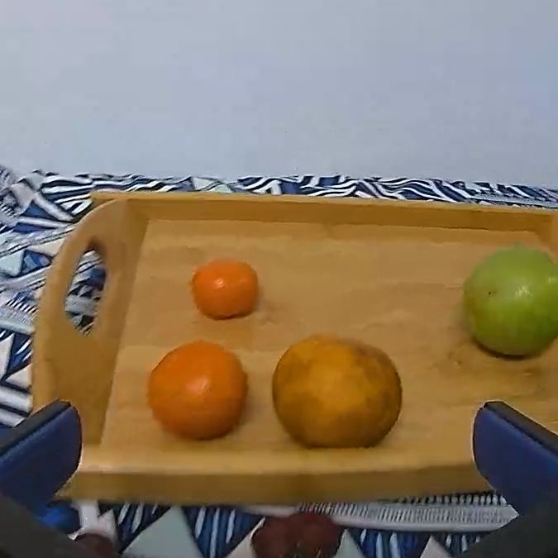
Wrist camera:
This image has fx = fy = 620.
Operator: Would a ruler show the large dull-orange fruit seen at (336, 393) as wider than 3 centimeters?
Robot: Yes.
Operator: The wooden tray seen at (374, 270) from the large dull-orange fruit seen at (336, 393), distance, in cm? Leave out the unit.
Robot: 17
